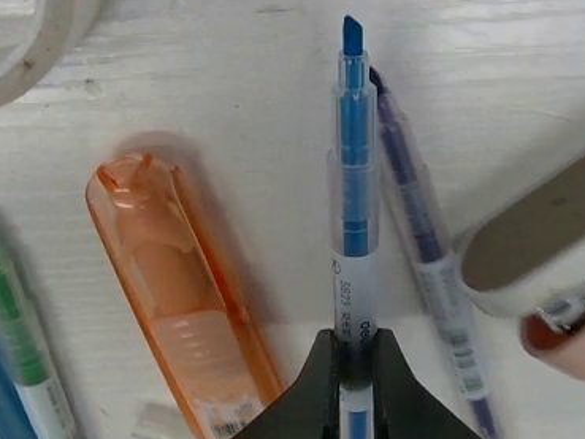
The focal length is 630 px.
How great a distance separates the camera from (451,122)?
0.423 ft

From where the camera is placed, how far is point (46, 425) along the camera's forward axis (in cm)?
16.8

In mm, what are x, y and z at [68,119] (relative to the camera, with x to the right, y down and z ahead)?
(-44, -20, 132)

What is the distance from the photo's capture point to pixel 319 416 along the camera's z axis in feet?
0.304

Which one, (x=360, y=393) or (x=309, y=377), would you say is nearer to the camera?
(x=309, y=377)

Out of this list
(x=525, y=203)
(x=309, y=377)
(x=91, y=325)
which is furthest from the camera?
(x=91, y=325)

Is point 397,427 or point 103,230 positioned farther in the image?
point 103,230

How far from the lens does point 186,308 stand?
14.2cm

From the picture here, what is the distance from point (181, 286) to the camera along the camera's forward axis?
0.457 ft

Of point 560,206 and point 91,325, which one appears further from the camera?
point 91,325

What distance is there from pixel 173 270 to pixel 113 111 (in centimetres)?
3.5

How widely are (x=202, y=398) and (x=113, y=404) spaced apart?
3.5cm

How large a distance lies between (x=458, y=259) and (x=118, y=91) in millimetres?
80

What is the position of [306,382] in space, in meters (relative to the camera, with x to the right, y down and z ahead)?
(0.003, 0.029, 0.109)

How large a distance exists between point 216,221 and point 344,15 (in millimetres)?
53

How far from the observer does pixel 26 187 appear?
141mm

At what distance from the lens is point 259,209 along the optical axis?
142 mm

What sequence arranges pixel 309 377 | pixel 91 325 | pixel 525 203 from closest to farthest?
1. pixel 309 377
2. pixel 525 203
3. pixel 91 325

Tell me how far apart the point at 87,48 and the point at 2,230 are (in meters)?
0.049

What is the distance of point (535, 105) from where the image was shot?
0.126m

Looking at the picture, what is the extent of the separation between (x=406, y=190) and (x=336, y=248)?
0.074 feet

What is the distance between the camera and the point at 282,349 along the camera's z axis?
0.164m

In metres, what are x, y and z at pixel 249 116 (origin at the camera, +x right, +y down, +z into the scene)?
(-0.008, -0.021, 0.130)
